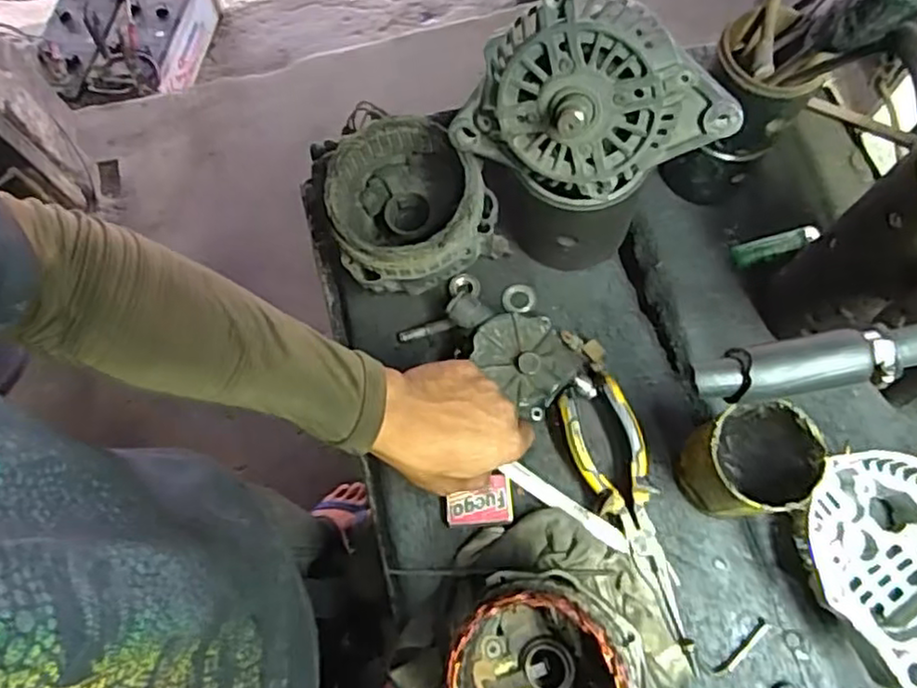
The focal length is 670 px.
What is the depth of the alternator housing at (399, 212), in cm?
57.9
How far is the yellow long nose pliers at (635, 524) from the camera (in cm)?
52.7
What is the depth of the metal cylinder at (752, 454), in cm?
49.4
